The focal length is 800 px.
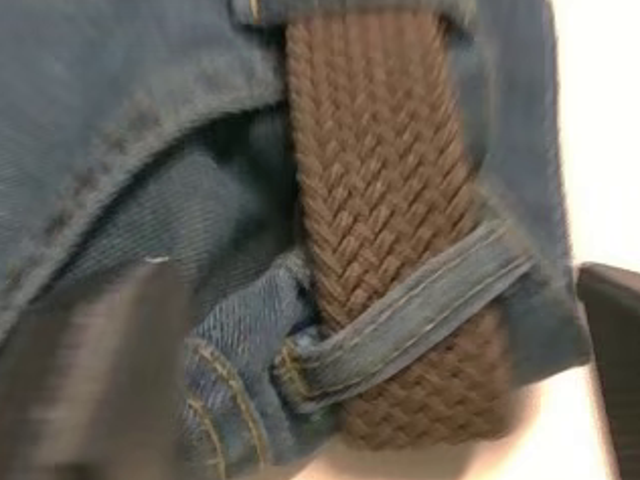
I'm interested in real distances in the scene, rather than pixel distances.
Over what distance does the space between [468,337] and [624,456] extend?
42 mm

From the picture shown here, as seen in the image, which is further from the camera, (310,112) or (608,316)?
(310,112)

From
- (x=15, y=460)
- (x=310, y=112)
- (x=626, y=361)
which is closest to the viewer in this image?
(x=15, y=460)

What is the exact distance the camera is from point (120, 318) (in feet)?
0.245

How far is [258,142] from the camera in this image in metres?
0.146

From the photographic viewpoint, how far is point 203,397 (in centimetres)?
12.0

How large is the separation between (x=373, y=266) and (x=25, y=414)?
75 mm

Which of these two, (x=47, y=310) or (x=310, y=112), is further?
(x=310, y=112)

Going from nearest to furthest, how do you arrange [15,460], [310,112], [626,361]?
[15,460] < [626,361] < [310,112]

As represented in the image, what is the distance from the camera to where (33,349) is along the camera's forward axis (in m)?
0.069

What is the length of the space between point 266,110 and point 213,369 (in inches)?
1.97

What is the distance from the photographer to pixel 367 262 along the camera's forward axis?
129 millimetres

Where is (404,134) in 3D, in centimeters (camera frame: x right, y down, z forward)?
(1.4, -1.8, 13.8)

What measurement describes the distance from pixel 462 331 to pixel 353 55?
0.178ft

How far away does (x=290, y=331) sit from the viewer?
12.9 cm

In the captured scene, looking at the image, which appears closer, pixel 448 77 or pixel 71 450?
pixel 71 450

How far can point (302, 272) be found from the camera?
132mm

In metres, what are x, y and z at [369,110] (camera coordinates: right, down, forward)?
(0.009, -0.022, 0.140)

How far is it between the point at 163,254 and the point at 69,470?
81mm

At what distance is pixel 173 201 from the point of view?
0.140 meters

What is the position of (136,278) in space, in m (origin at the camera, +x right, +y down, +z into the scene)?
(-0.019, 0.004, 0.083)

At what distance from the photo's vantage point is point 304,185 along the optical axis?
0.134 meters
